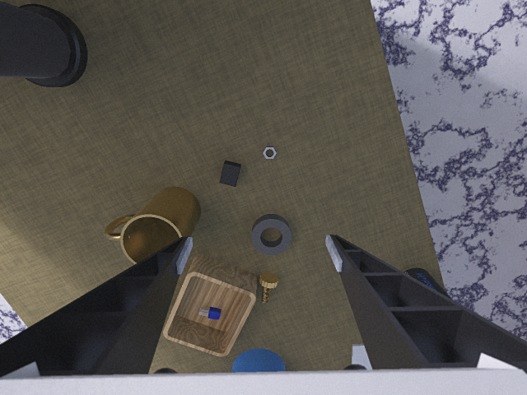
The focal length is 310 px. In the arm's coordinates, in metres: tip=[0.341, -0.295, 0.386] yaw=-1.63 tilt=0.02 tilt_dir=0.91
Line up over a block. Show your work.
Block: pixel (230, 173)
Where the gripper would land: (261, 142)
Gap right in the picture ≈ -0.043 m
Gap up in the picture ≈ -0.039 m
Picture right, in the arm's axes = (cos(yaw), sin(yaw)) = (cos(-1.63), sin(-1.63)) = (-0.059, -0.998)
Picture up, in the arm's axes = (-sin(yaw), cos(yaw)) = (0.998, -0.059)
Move = gap right * picture right + gap up * picture up = -0.043 * (-0.059, -0.998) + (-0.039) * (0.998, -0.059) = (-0.036, 0.045) m
Goal = tip + move = (0.341, -0.295) + (-0.036, 0.045) = (0.305, -0.250) m
Length of the move = sqrt((-0.036)^2 + 0.045^2) = 0.058 m
Lined up to begin with (within 0.02 m)? 0.058 >= 0.02, so no
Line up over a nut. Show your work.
Nut: pixel (269, 156)
Where the gripper would land: (261, 142)
Gap right in the picture ≈ 0.010 m
Gap up in the picture ≈ -0.019 m
Picture right, in the arm's axes = (cos(yaw), sin(yaw)) = (cos(-1.63), sin(-1.63)) = (-0.059, -0.998)
Picture up, in the arm's axes = (-sin(yaw), cos(yaw)) = (0.998, -0.059)
Move = gap right * picture right + gap up * picture up = 0.010 * (-0.059, -0.998) + (-0.019) * (0.998, -0.059) = (-0.020, -0.009) m
Goal = tip + move = (0.341, -0.295) + (-0.020, -0.009) = (0.321, -0.304) m
Length of the move = sqrt((-0.020)^2 + (-0.009)^2) = 0.022 m
Lined up to begin with (within 0.02 m)? 0.022 >= 0.02, so no
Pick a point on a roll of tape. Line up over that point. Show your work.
Roll of tape: pixel (271, 245)
Where the gripper would land: (261, 142)
Gap right in the picture ≈ 0.013 m
Gap up in the picture ≈ -0.150 m
Picture right, in the arm's axes = (cos(yaw), sin(yaw)) = (cos(-1.63), sin(-1.63)) = (-0.059, -0.998)
Picture up, in the arm's axes = (-sin(yaw), cos(yaw)) = (0.998, -0.059)
Move = gap right * picture right + gap up * picture up = 0.013 * (-0.059, -0.998) + (-0.150) * (0.998, -0.059) = (-0.150, -0.004) m
Goal = tip + move = (0.341, -0.295) + (-0.150, -0.004) = (0.191, -0.299) m
Length of the move = sqrt((-0.150)^2 + (-0.004)^2) = 0.150 m
Lined up to begin with (within 0.02 m)? 0.150 >= 0.02, so no
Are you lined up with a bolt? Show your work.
Bolt: pixel (268, 283)
Where the gripper would land: (261, 142)
Gap right in the picture ≈ 0.007 m
Gap up in the picture ≈ -0.205 m
Picture right, in the arm's axes = (cos(yaw), sin(yaw)) = (cos(-1.63), sin(-1.63)) = (-0.059, -0.998)
Picture up, in the arm's axes = (-sin(yaw), cos(yaw)) = (0.998, -0.059)
Move = gap right * picture right + gap up * picture up = 0.007 * (-0.059, -0.998) + (-0.205) * (0.998, -0.059) = (-0.205, 0.005) m
Goal = tip + move = (0.341, -0.295) + (-0.205, 0.005) = (0.136, -0.290) m
Length of the move = sqrt((-0.205)^2 + 0.005^2) = 0.205 m
Lined up (within 0.02 m)? 0.205 >= 0.02, so no
